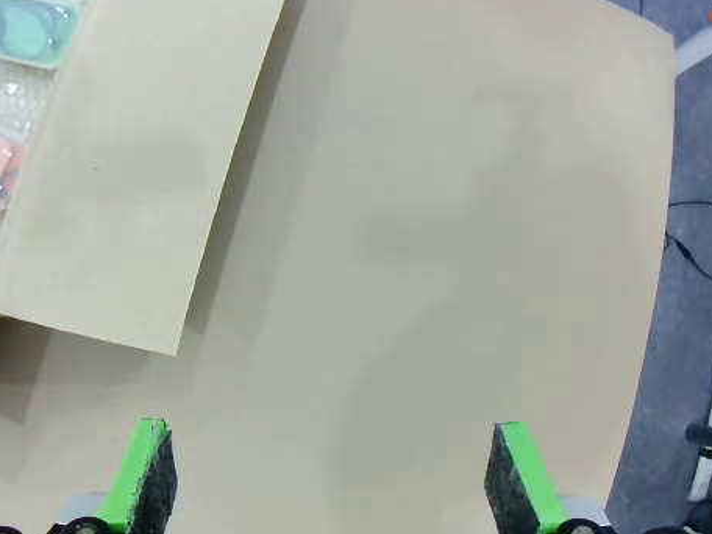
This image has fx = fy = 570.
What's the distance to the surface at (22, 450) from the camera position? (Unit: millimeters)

Maybe 374 millimeters.

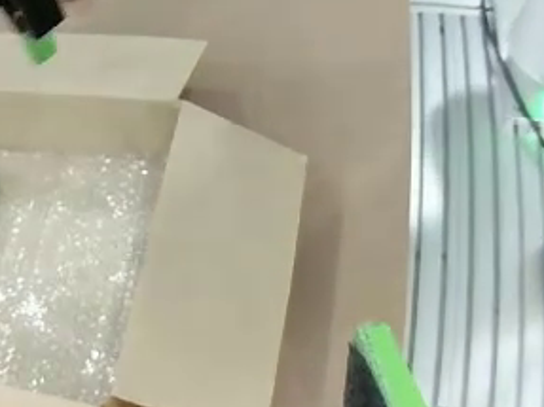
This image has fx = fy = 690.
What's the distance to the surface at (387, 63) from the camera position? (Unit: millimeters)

Maybe 690 millimeters.

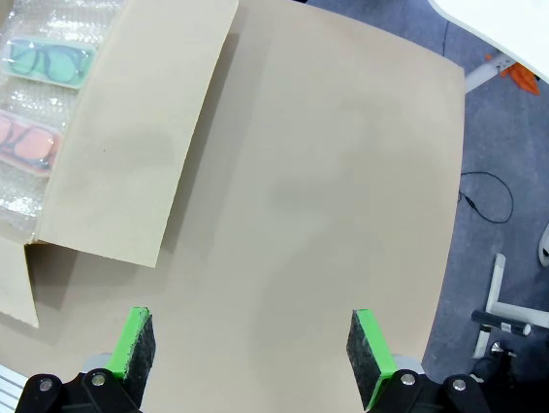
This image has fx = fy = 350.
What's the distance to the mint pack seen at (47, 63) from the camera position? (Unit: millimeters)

Maybe 366 millimeters.

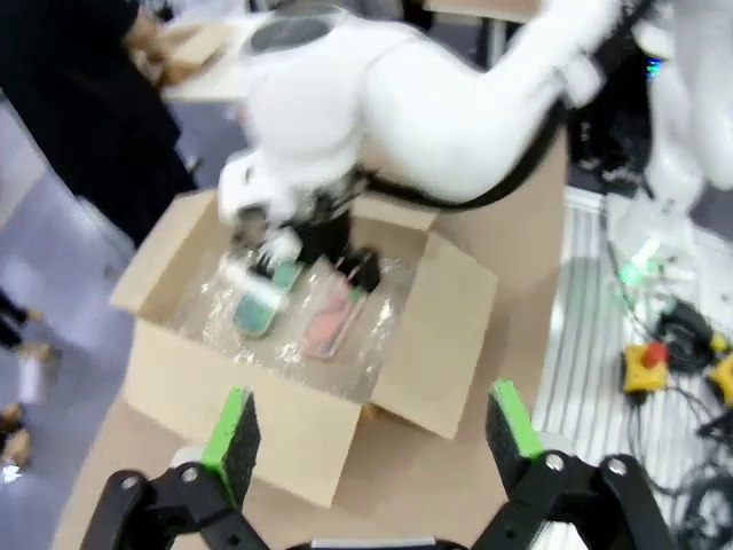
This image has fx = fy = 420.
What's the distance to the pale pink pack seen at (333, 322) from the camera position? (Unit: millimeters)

Maybe 598 millimeters.

